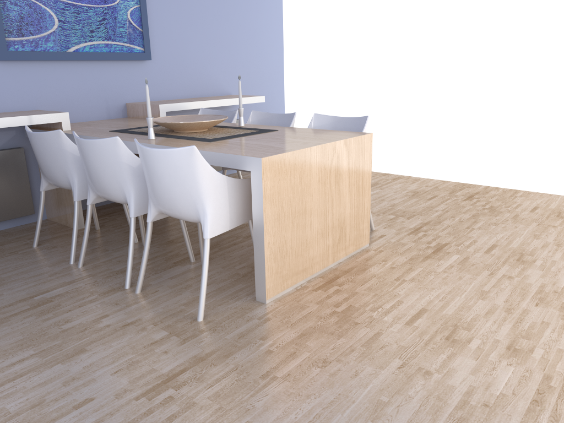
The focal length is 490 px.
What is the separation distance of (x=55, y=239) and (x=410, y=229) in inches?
96.5

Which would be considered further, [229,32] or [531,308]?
[229,32]

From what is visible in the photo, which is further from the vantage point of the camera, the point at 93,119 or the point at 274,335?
the point at 93,119

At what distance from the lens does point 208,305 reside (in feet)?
7.78

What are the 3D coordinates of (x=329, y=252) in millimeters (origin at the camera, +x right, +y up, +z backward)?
(269, -231, -2754)

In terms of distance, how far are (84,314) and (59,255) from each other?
910 millimetres

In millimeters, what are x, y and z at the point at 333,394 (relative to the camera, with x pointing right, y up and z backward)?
(181, -640, -1712)

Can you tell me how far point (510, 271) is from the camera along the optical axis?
2693 mm

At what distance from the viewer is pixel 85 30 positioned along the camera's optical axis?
148 inches

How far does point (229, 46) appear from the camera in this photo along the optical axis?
504cm

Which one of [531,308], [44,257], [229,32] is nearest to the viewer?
[531,308]

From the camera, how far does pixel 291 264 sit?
2.48m

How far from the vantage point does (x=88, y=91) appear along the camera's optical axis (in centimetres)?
395

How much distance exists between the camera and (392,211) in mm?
3841

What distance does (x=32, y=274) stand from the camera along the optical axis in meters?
2.79

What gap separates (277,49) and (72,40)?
2512 millimetres

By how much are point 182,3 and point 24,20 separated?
151 centimetres

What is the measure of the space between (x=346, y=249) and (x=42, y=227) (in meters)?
2.29

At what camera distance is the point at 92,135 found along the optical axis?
3.10 meters

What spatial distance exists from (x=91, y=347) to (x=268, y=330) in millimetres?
746

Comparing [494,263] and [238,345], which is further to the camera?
[494,263]

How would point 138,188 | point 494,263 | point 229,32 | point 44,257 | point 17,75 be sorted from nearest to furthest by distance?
point 138,188
point 494,263
point 44,257
point 17,75
point 229,32

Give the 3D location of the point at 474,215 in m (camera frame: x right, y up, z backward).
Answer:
(1.46, -0.03, -3.70)
